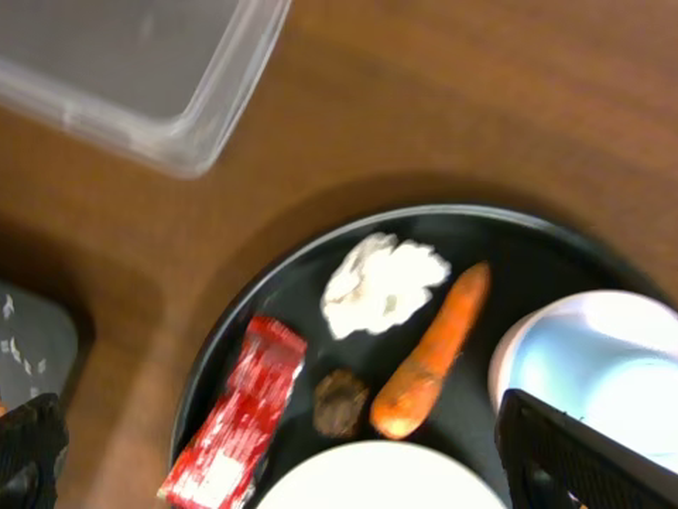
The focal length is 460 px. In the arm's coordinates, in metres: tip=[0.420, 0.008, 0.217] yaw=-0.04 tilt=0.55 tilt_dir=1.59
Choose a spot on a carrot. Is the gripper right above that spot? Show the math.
Carrot: pixel (407, 396)
Where the gripper would land: (296, 335)
Offset right in the image: about 0.070 m
Offset up in the image: about -0.036 m
Image right, in the arm's axes = (cos(yaw), sin(yaw)) = (cos(-0.04), sin(-0.04)) = (0.999, -0.040)
Image up, in the arm's axes = (-sin(yaw), cos(yaw)) = (0.040, 0.999)
Move = offset right * image right + offset up * image up = 0.070 * (0.999, -0.040) + (-0.036) * (0.040, 0.999) = (0.068, -0.039) m
Goal = tip + move = (0.420, 0.008) + (0.068, -0.039) = (0.488, -0.031) m
Length of the move = sqrt(0.068^2 + (-0.039)^2) = 0.078 m
Lined up (within 0.02 m)? 0.078 >= 0.02, so no
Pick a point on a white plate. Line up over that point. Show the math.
White plate: pixel (379, 474)
Where the gripper would land: (296, 335)
Offset right in the image: about 0.055 m
Offset up in the image: about -0.089 m
Image right, in the arm's axes = (cos(yaw), sin(yaw)) = (cos(-0.04), sin(-0.04)) = (0.999, -0.040)
Image up, in the arm's axes = (-sin(yaw), cos(yaw)) = (0.040, 0.999)
Move = offset right * image right + offset up * image up = 0.055 * (0.999, -0.040) + (-0.089) * (0.040, 0.999) = (0.051, -0.091) m
Goal = tip + move = (0.420, 0.008) + (0.051, -0.091) = (0.471, -0.083) m
Length of the move = sqrt(0.051^2 + (-0.091)^2) = 0.104 m
Already lined up (within 0.02 m)? 0.104 >= 0.02, so no
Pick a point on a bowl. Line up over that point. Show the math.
Bowl: pixel (605, 354)
Where the gripper would land: (296, 335)
Offset right in the image: about 0.168 m
Offset up in the image: about -0.004 m
Image right, in the arm's axes = (cos(yaw), sin(yaw)) = (cos(-0.04), sin(-0.04)) = (0.999, -0.040)
Image up, in the arm's axes = (-sin(yaw), cos(yaw)) = (0.040, 0.999)
Move = offset right * image right + offset up * image up = 0.168 * (0.999, -0.040) + (-0.004) * (0.040, 0.999) = (0.168, -0.011) m
Goal = tip + move = (0.420, 0.008) + (0.168, -0.011) = (0.588, -0.003) m
Length of the move = sqrt(0.168^2 + (-0.011)^2) = 0.168 m
Already lined up (within 0.02 m)? 0.168 >= 0.02, so no
